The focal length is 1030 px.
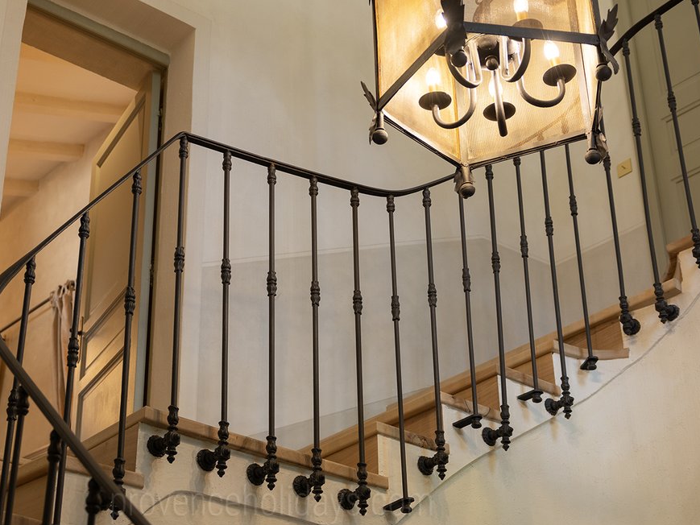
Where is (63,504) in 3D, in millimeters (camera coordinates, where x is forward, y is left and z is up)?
(2557, 735, -621)

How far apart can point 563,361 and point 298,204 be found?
71.8 inches

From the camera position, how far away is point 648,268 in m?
5.42

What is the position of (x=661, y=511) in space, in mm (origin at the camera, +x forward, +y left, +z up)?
(3492, -1043, -838)

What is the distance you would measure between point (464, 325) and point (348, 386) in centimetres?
91

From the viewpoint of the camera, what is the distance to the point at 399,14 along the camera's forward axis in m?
2.58

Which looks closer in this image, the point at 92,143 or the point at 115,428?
the point at 115,428

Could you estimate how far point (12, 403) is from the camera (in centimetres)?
219

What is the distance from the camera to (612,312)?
3.84 m

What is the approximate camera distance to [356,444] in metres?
3.54

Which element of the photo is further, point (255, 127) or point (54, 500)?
point (255, 127)

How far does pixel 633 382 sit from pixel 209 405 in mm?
1700

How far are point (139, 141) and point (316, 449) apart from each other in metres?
2.46

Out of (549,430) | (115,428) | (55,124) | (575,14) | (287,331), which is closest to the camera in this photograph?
(575,14)

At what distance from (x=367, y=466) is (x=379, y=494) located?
148 millimetres

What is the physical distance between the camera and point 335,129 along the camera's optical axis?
5325 millimetres

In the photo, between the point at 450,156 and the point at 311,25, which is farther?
the point at 311,25

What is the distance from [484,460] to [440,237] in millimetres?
2179

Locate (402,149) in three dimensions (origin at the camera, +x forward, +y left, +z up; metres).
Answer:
(5.66, -0.28, 0.61)

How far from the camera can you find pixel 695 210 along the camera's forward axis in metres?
5.45

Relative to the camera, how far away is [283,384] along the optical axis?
4.59 metres

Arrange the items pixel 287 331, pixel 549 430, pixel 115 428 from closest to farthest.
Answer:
pixel 115 428 → pixel 549 430 → pixel 287 331

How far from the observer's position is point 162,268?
4551 mm
